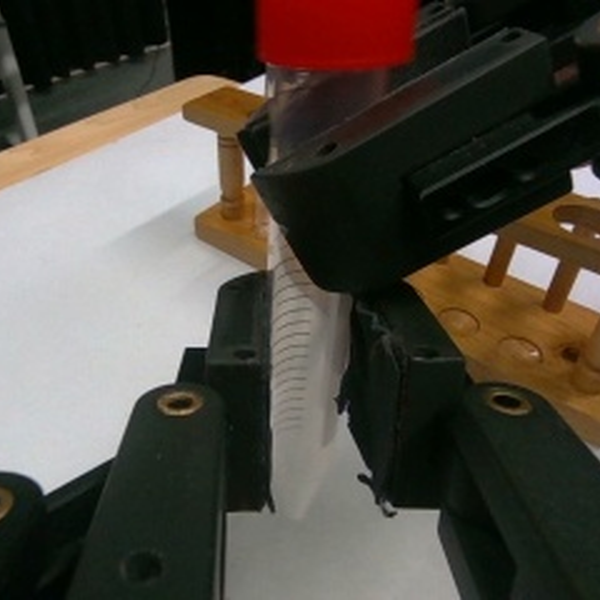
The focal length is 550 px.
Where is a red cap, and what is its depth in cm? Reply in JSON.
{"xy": [316, 33], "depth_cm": 6.7}
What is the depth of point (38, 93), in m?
2.12
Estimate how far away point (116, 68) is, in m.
2.33
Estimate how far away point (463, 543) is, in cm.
7.0
